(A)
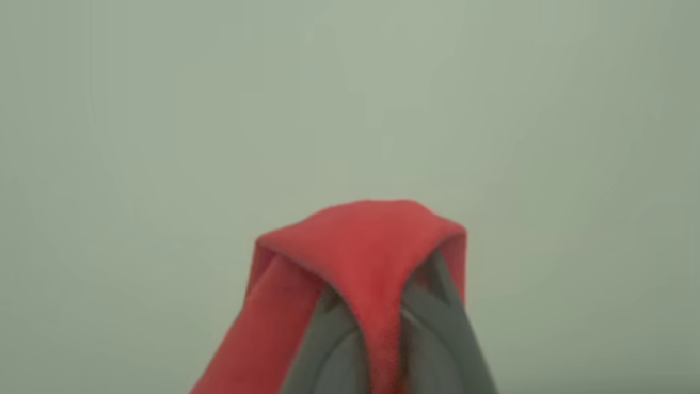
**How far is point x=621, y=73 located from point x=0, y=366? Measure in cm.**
88.9 centimeters

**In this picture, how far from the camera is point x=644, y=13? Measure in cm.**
67.8 centimeters

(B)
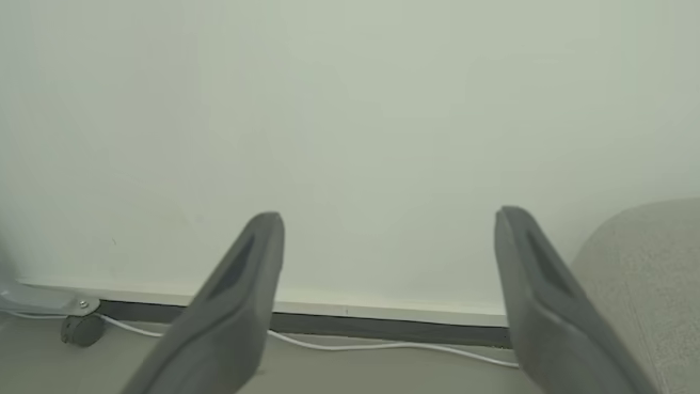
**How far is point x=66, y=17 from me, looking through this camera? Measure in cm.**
70.9 centimeters

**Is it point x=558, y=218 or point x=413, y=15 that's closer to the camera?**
Point x=413, y=15

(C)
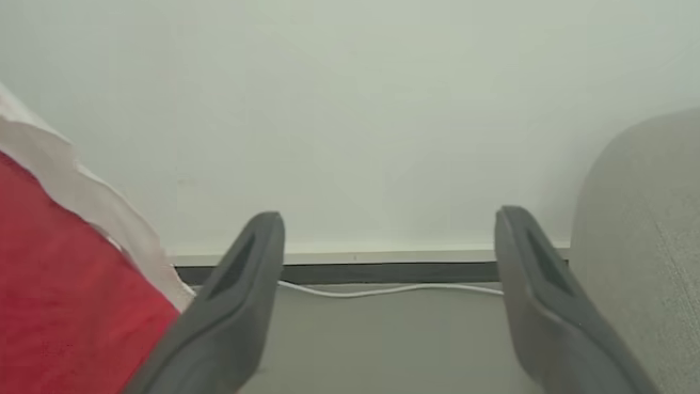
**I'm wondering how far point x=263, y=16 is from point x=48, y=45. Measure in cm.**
33.3 centimeters

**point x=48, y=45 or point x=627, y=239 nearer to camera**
Point x=627, y=239

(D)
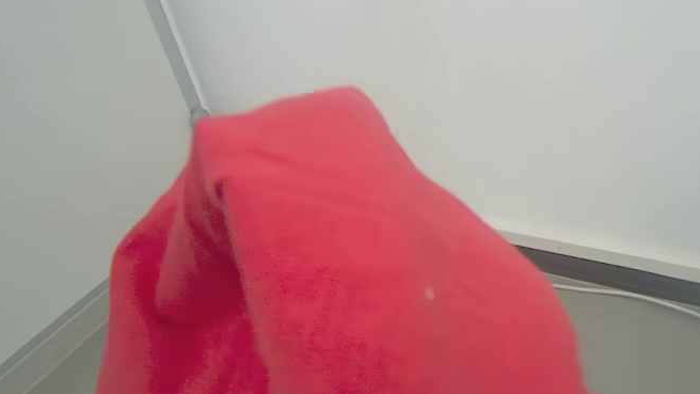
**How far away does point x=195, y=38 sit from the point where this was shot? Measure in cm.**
92.6 centimeters

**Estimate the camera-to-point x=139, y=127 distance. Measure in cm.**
90.9 centimeters

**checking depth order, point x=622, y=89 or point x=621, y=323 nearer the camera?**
Point x=622, y=89

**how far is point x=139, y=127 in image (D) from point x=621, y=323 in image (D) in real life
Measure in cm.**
81.6 centimeters

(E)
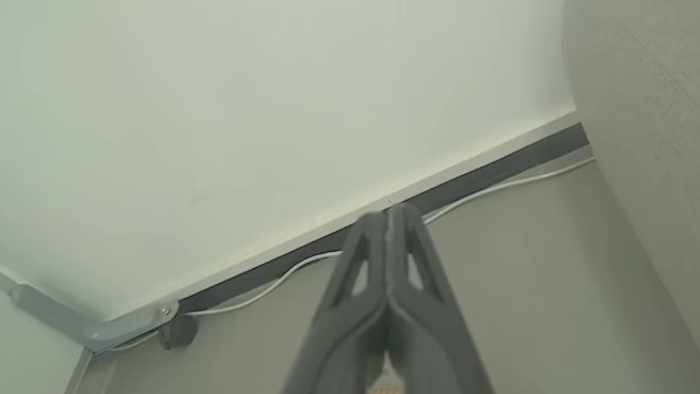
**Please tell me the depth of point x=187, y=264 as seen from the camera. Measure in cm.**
96.6 centimeters

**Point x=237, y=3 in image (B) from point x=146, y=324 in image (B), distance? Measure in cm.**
61.4 centimeters

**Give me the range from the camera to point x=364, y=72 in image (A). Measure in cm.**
64.0 centimeters

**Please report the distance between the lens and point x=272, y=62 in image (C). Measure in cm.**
70.1 centimeters

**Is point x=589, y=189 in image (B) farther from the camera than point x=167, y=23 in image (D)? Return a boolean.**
False

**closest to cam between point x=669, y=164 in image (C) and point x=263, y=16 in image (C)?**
Point x=669, y=164 in image (C)

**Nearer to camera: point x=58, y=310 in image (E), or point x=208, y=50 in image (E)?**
Point x=208, y=50 in image (E)

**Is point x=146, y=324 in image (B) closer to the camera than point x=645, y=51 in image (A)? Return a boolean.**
False

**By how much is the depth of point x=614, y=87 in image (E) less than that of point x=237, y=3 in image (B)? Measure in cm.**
27.9 centimeters

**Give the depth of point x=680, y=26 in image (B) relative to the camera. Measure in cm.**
52.7 centimeters

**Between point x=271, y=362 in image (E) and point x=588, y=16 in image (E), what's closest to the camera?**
Point x=588, y=16 in image (E)

